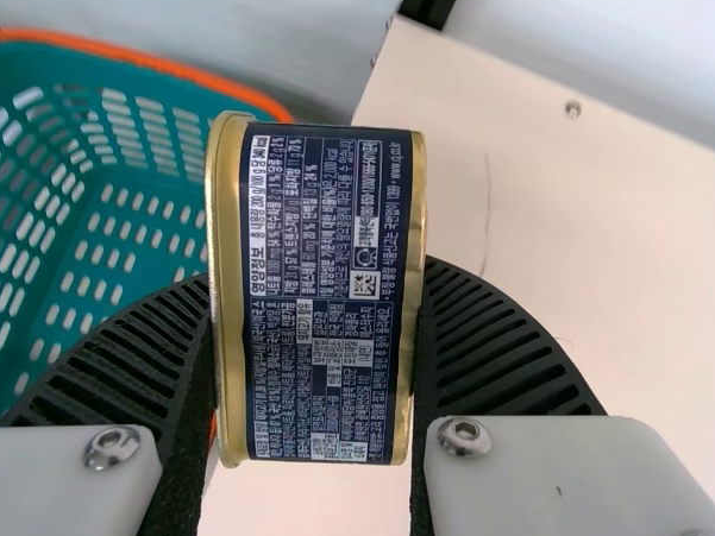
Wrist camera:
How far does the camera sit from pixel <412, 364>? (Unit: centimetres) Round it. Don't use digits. eleven centimetres
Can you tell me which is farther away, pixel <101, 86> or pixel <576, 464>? pixel <101, 86>
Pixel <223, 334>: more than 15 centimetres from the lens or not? no
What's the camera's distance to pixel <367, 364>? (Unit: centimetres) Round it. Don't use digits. eleven centimetres
